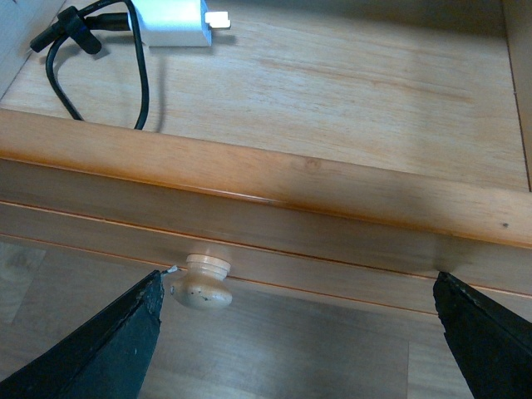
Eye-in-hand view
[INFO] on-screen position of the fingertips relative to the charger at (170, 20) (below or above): Below.
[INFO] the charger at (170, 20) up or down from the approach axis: Up.
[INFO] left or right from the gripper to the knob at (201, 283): Left.
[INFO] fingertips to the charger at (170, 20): 17.0 cm.
